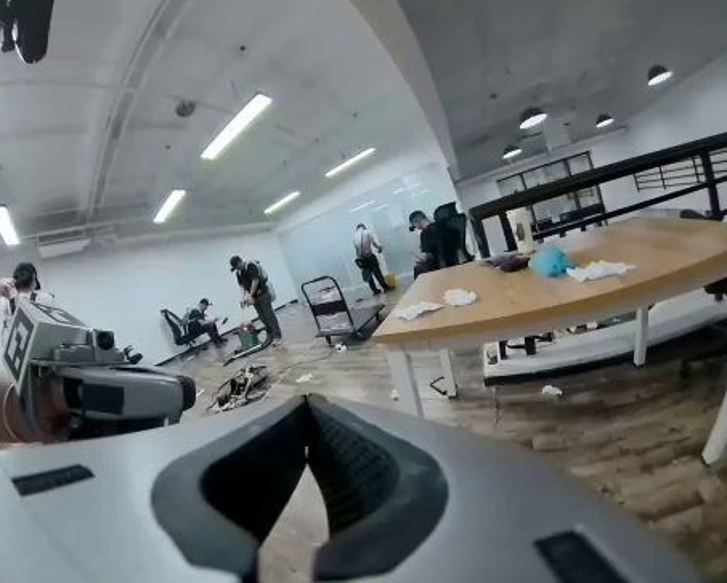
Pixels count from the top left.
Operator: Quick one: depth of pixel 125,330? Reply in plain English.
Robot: The camera is 11.0 ft from pixel 125,330.
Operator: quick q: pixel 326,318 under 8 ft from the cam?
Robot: No.
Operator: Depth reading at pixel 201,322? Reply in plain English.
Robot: About 14.1 ft from the camera.
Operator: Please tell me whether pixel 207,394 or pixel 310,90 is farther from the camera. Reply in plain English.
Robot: Pixel 310,90 is farther.
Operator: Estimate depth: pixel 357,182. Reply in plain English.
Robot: I'd say 18.6 ft.
